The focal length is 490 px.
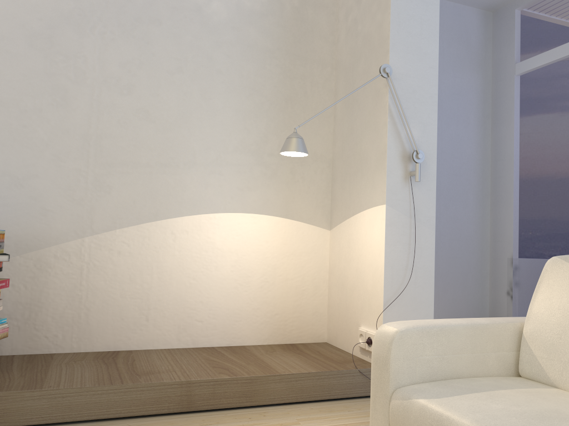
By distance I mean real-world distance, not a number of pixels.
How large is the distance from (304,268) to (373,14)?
5.62ft

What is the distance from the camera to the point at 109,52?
300 cm

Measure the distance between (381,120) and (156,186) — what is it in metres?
1.43

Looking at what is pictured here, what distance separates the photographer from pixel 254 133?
10.9 ft

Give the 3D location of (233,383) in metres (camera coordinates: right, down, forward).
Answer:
(-0.26, 0.85, 2.47)

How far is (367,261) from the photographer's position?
299cm

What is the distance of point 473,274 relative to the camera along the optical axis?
5408 mm

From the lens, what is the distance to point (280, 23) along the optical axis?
342 cm

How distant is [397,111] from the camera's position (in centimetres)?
289

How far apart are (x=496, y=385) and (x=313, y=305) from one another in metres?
1.81

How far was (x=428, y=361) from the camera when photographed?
1.77 meters

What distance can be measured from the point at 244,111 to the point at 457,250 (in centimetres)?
316

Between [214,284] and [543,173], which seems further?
[543,173]

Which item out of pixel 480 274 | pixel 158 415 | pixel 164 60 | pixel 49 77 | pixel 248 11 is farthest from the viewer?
pixel 480 274

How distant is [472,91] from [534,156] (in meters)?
3.43

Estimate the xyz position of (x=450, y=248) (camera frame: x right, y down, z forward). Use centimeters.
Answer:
(179, 38, 531)

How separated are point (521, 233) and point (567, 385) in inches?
284

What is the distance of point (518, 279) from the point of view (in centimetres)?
520

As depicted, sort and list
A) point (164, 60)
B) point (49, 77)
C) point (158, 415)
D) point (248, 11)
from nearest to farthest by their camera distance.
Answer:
point (158, 415), point (49, 77), point (164, 60), point (248, 11)

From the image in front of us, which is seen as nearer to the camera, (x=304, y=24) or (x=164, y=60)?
(x=164, y=60)

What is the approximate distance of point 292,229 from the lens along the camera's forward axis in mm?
3385

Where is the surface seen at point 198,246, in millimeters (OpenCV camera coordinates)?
(-552, 215, 3146)

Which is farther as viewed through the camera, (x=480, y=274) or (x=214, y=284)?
(x=480, y=274)
